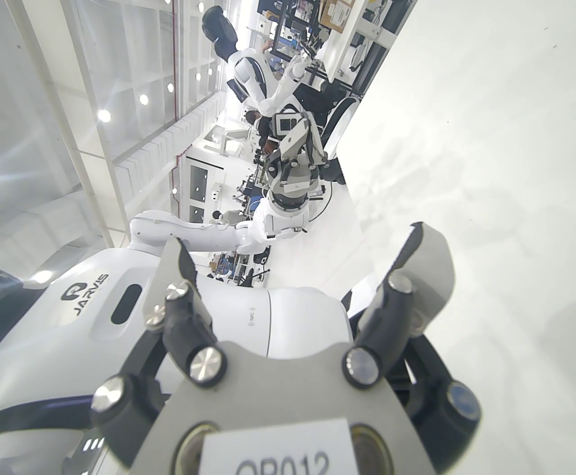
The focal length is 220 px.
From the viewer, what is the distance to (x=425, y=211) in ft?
0.832

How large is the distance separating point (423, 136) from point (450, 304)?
0.230 m

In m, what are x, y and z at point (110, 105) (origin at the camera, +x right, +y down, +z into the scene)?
(-3.590, -2.423, 3.978)

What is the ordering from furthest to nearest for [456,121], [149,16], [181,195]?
[181,195]
[149,16]
[456,121]

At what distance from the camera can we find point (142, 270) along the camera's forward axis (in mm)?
386

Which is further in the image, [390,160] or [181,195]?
[181,195]

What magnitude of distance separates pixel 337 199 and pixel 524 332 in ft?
6.750

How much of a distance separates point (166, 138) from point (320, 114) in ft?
15.367

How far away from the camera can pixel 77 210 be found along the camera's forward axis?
444.4 centimetres

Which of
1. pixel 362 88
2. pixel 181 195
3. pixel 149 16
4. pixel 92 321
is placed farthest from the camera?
pixel 181 195

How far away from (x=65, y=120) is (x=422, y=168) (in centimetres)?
559.0

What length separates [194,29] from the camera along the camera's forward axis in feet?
15.714

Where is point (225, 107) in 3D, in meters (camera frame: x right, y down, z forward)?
(-1.878, -3.520, 5.900)

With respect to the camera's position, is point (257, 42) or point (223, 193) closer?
point (257, 42)

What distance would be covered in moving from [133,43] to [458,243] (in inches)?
243.81

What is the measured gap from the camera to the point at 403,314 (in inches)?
2.67

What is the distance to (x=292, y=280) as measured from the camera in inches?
111.52

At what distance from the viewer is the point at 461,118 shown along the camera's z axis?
24.3 cm

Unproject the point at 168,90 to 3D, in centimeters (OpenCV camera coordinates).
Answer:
(-312.3, -350.5, 513.4)

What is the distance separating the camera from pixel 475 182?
20.7 centimetres

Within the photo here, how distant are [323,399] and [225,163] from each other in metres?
6.384

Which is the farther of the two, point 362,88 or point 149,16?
point 149,16

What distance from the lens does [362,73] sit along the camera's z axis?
2.008 m
